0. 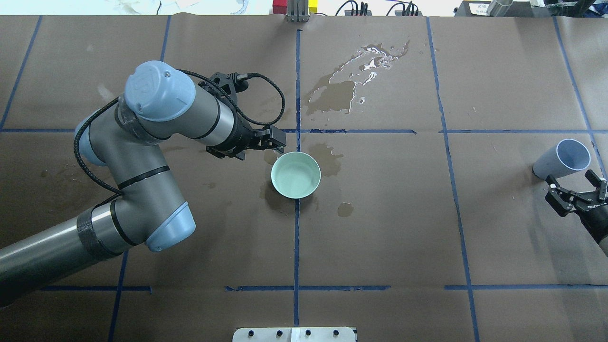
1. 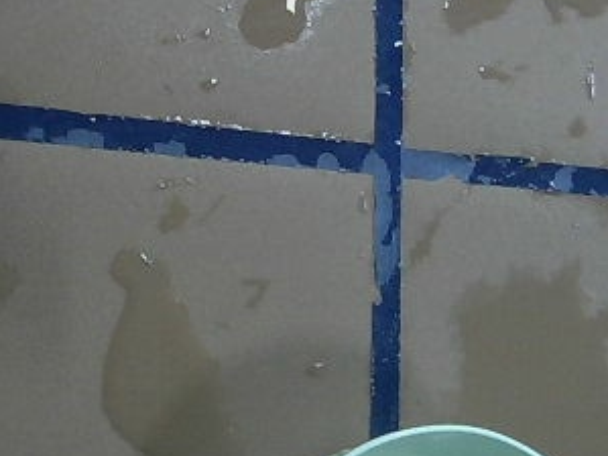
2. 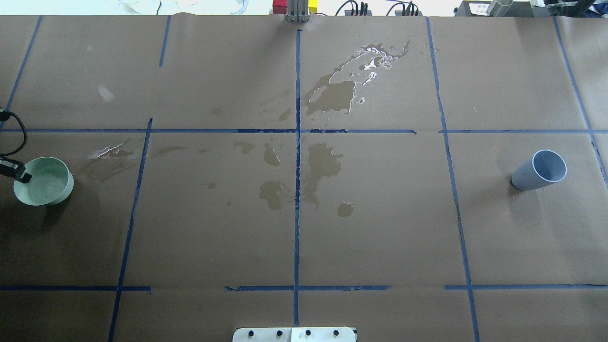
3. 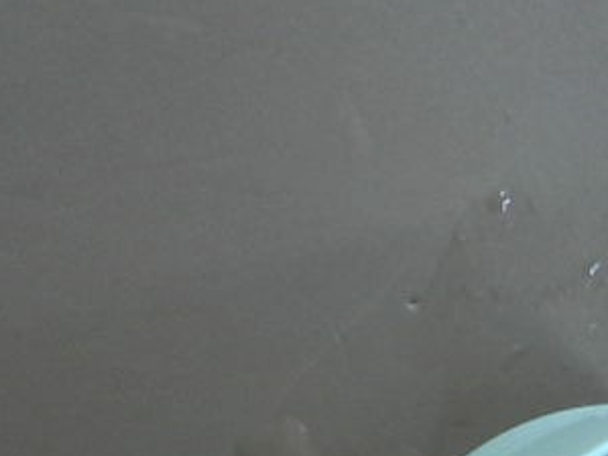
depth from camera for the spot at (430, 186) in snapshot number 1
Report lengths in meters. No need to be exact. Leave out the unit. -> 0.31
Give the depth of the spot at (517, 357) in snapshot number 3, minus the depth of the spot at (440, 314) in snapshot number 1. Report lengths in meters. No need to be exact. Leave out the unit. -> -0.11
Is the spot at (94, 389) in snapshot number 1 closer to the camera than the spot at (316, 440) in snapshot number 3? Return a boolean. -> false
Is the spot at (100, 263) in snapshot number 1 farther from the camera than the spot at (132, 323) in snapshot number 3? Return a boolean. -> true
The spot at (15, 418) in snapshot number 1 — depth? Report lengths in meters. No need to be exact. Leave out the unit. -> 0.26
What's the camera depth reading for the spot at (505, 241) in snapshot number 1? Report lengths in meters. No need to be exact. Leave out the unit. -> 0.32
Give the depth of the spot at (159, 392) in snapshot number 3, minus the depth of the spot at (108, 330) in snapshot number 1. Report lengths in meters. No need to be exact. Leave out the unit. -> -0.08
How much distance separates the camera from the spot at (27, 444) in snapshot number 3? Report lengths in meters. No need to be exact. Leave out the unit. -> 0.18
